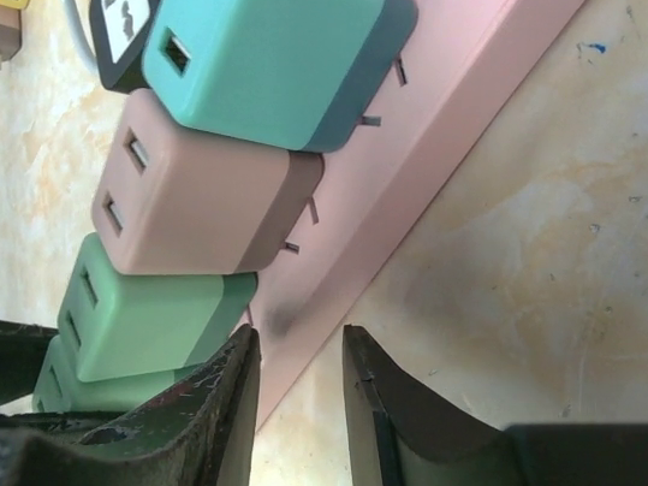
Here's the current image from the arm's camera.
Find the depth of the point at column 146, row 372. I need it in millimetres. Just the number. 153
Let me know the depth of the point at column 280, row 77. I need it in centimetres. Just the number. 10.6
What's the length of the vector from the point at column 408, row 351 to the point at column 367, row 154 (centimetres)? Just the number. 6.1
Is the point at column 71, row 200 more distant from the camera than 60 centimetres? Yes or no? no
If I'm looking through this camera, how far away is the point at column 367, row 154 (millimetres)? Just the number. 129
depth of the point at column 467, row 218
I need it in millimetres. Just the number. 140
